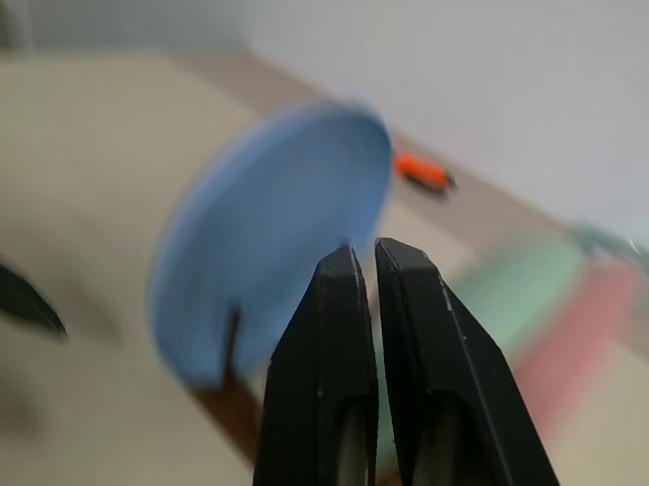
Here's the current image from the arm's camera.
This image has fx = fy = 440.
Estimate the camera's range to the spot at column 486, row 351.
about 6.4 centimeters
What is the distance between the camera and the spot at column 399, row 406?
about 6.9 centimeters
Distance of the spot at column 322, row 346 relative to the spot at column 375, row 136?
about 23.1 centimeters
